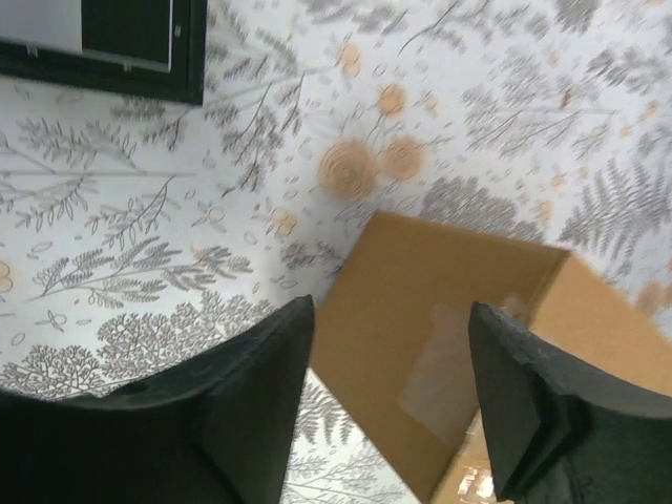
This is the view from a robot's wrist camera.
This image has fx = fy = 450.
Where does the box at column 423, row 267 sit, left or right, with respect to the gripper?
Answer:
right
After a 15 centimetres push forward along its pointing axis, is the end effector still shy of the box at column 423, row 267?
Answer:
no
